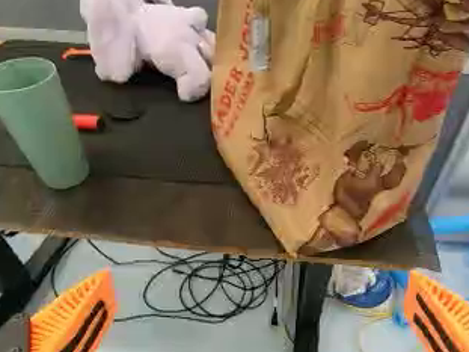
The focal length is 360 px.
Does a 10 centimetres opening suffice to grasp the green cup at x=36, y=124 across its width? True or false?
True
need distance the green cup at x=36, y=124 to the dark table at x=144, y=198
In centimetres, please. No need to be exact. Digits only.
16
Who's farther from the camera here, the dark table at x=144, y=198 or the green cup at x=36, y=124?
dark table
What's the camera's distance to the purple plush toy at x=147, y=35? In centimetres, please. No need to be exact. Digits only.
68
